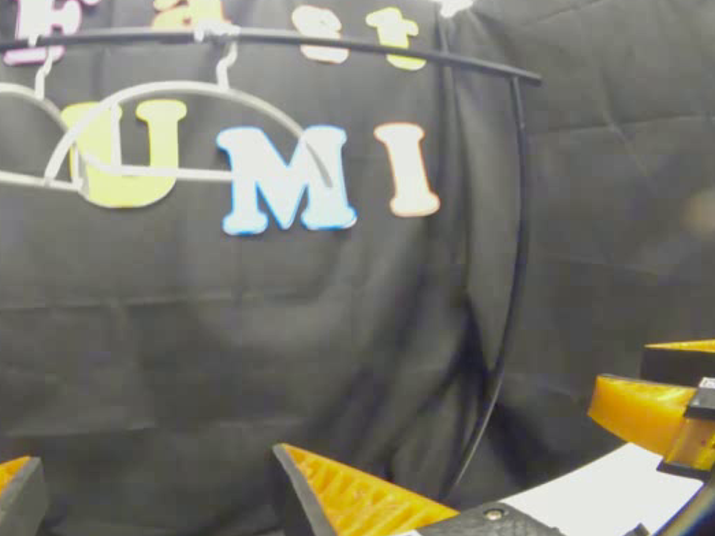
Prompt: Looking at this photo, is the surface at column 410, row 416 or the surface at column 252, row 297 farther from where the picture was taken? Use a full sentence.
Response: Between the surface at column 410, row 416 and the surface at column 252, row 297, the more distant from the lens is the surface at column 410, row 416.

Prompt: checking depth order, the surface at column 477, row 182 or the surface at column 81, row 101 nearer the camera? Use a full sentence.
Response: In the depth comparison of the surface at column 477, row 182 and the surface at column 81, row 101, the closer one is the surface at column 81, row 101.

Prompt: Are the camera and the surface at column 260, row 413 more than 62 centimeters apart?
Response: Yep

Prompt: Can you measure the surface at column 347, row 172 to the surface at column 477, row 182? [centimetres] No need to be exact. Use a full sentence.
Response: The distance of the surface at column 347, row 172 from the surface at column 477, row 182 is about 36 centimeters.

